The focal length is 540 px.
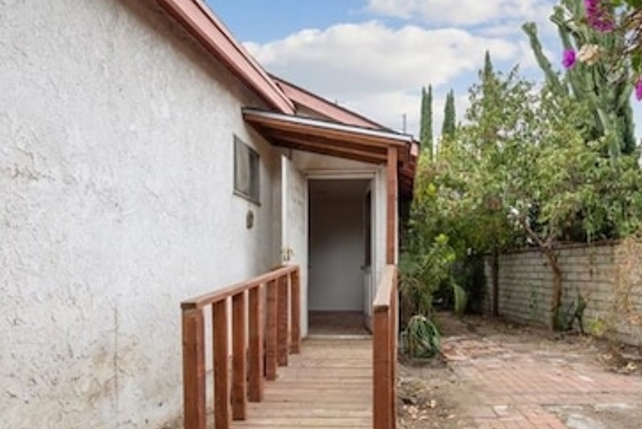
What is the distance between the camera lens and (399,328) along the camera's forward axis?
783 cm

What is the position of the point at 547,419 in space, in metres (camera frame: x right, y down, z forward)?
(1.93, 1.75, 4.24)

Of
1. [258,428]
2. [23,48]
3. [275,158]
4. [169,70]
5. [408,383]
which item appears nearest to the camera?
[23,48]

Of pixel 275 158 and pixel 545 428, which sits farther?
pixel 275 158

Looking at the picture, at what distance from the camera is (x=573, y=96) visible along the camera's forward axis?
10.7 meters

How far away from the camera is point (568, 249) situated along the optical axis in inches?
385

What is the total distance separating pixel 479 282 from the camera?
14.5 m

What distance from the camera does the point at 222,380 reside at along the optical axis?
3544 millimetres

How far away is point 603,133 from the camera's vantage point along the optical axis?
386 inches

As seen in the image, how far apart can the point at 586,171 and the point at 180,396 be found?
312 inches

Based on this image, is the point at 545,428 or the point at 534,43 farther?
the point at 534,43

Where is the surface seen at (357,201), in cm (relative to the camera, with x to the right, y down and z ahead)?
(80, -25, 1130)

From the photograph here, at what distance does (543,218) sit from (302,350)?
570 cm

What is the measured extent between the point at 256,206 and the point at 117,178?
2.92 meters

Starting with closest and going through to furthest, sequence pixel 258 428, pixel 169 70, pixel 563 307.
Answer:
1. pixel 258 428
2. pixel 169 70
3. pixel 563 307

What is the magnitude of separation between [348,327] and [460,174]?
417 cm

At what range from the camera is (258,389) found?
443cm

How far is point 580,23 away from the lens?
2200 millimetres

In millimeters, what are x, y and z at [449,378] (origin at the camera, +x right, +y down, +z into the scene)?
(1512, 1927, 6051)

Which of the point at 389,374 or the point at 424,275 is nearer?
the point at 389,374

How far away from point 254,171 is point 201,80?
168 centimetres

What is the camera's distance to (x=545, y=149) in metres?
9.62

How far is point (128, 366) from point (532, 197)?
828 cm
